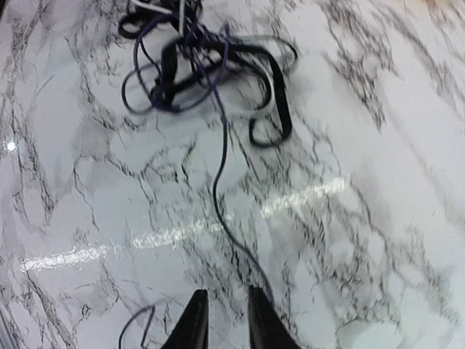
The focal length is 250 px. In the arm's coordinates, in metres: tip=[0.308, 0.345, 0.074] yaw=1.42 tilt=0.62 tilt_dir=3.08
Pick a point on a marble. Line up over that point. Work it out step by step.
Marble: at (349, 212)
Going straight down, the gripper lands at: (234, 269)
Gap right in the picture ≈ 0.077 m
Gap up in the picture ≈ 0.034 m
Picture right, in the arm's axes = (cos(yaw), sin(yaw)) = (cos(1.42), sin(1.42)) = (0.150, 0.989)
Picture up, in the arm's axes = (-sin(yaw), cos(yaw)) = (-0.989, 0.150)
Move = gap right · picture right + gap up · picture up = 0.077 · (0.150, 0.989) + 0.034 · (-0.989, 0.150) = (-0.022, 0.081) m
Goal = tip + move = (0.308, 0.345) + (-0.022, 0.081) = (0.286, 0.426) m
Length of the move = √((-0.022)² + 0.081²) = 0.084 m
Lined up before moving (within 0.02 m)? 0.084 ≥ 0.02, so no
